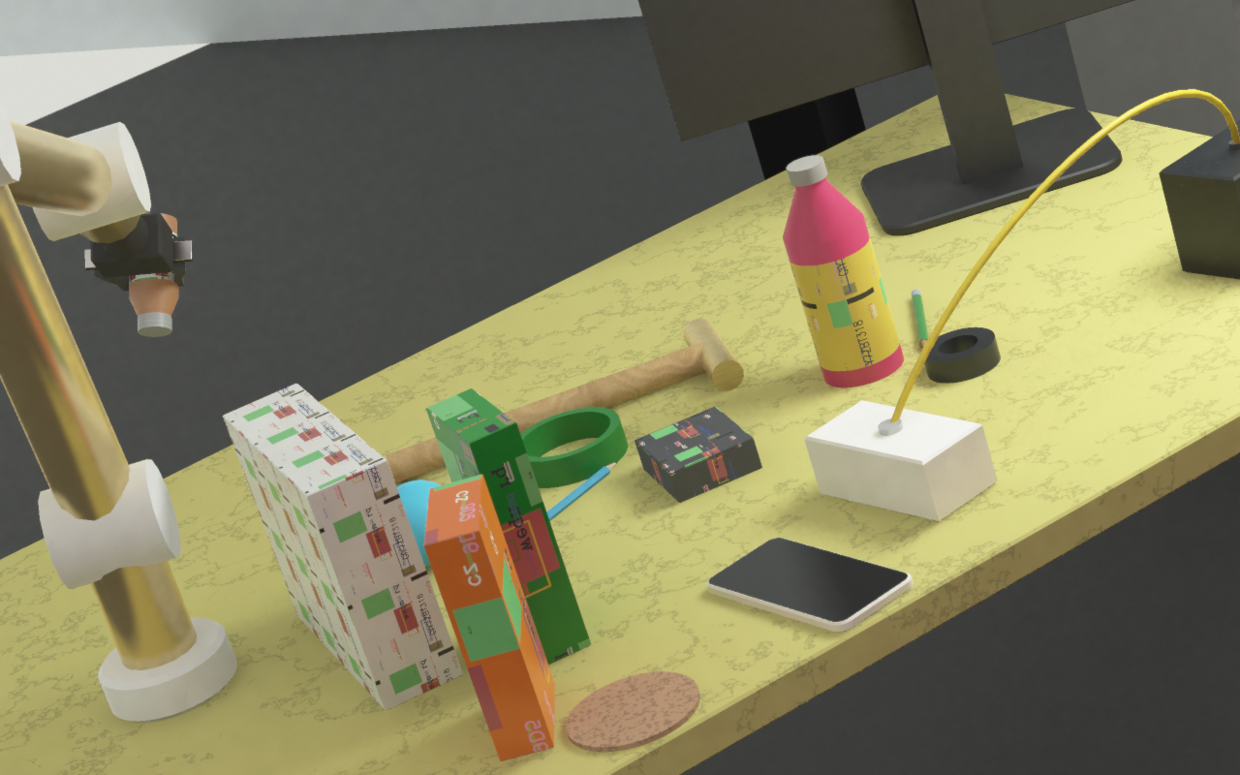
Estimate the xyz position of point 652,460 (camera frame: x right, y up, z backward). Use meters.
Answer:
(0.025, -0.057, -2.483)

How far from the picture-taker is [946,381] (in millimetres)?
2508

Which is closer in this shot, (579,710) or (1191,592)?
(579,710)

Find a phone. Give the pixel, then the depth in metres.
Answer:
[810,584], 2.247 metres

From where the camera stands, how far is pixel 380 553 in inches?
88.41

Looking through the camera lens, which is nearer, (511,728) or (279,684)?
(511,728)

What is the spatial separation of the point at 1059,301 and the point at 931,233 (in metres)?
0.240

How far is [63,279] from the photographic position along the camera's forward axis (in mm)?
5734

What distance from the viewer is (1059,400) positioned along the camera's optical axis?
2421 millimetres

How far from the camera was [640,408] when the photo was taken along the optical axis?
8.669ft

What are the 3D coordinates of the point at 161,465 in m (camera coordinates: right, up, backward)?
(-0.681, -0.116, -4.767)

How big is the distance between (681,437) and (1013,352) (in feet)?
0.893

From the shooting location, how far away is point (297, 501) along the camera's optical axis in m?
2.254

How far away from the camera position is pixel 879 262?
2782 mm

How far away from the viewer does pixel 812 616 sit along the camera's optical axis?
7.228 ft

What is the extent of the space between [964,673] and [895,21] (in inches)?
36.73

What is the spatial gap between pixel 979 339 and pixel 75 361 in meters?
0.711

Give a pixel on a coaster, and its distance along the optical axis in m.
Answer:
[633,711], 2.163 m

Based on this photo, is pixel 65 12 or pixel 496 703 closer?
pixel 496 703
